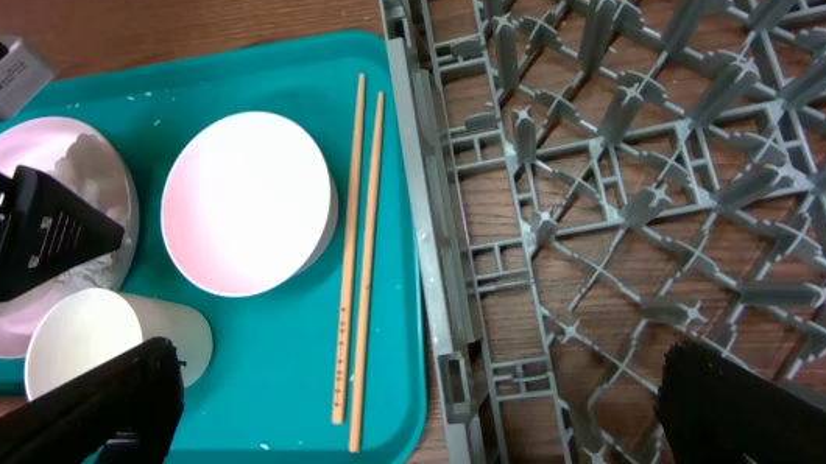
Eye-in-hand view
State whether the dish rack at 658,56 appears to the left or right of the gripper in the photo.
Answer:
Right.
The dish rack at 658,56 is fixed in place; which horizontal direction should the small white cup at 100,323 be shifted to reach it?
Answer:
Right.
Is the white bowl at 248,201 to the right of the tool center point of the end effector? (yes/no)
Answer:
No.
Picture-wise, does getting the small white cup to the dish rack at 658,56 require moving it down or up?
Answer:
Up.
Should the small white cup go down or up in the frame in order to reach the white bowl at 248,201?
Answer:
Up.
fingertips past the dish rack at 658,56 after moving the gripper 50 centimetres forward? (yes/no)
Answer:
Yes.
